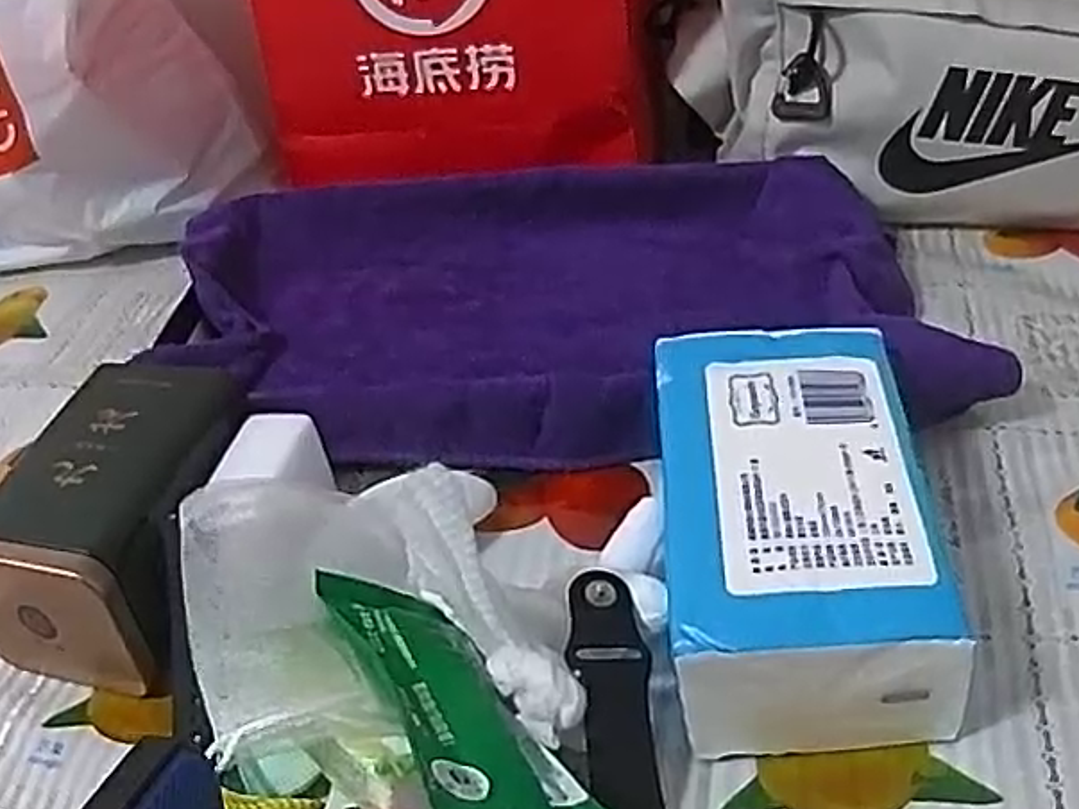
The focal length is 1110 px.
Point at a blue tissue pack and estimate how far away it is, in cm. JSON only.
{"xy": [804, 552], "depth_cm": 33.4}
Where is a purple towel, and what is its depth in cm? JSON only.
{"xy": [455, 317], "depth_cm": 54.5}
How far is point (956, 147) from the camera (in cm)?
58.0
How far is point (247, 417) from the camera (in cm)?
42.5
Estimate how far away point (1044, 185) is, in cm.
58.9
